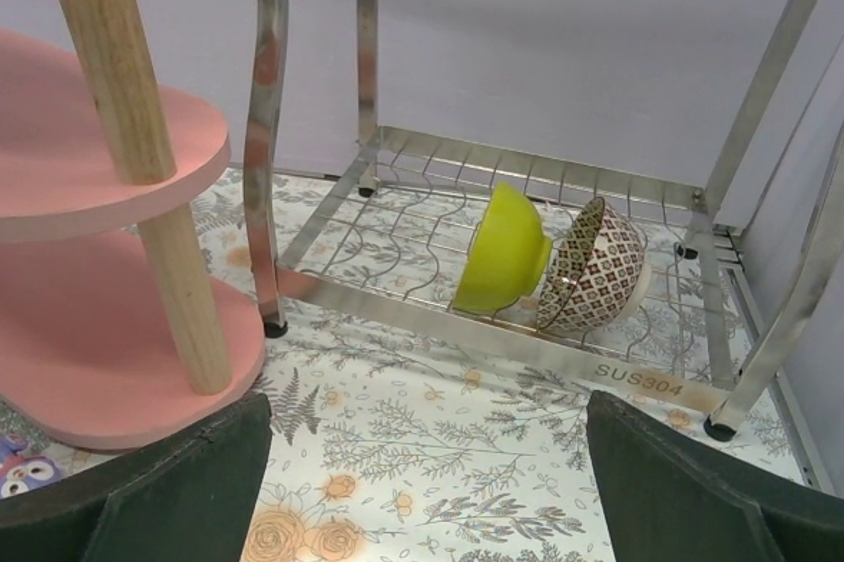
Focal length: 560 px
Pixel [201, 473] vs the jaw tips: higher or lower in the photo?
lower
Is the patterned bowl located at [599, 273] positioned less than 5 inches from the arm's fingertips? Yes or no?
no
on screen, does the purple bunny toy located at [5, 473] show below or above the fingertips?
below
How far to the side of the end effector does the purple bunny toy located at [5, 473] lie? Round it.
left: 10 inches
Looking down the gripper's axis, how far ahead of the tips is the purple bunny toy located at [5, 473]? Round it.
3 inches
